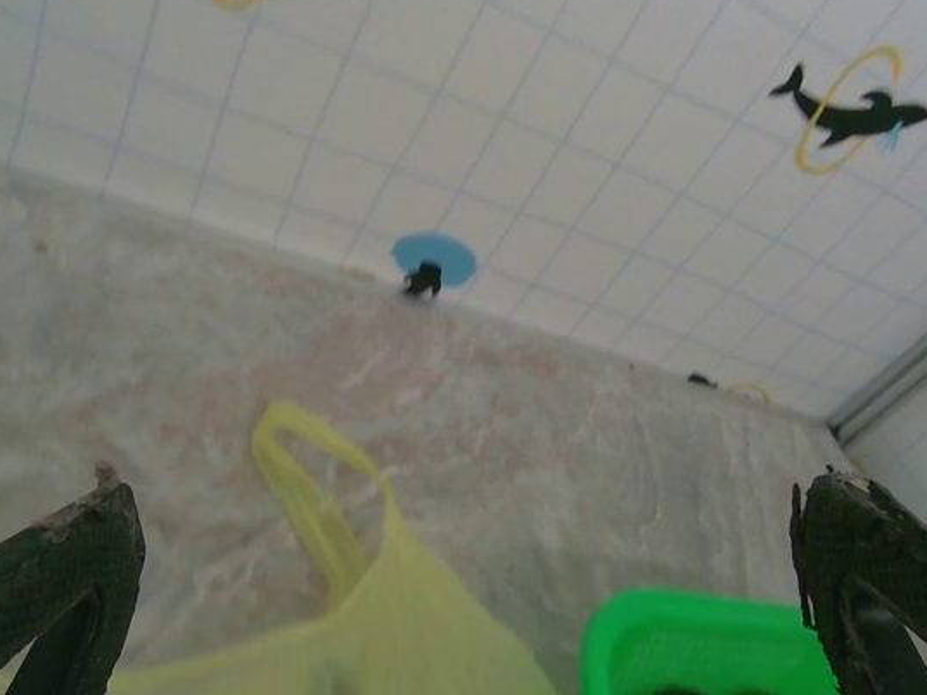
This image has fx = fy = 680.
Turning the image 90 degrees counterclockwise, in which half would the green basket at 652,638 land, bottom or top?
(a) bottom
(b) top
b
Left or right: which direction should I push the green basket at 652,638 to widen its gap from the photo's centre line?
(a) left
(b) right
b
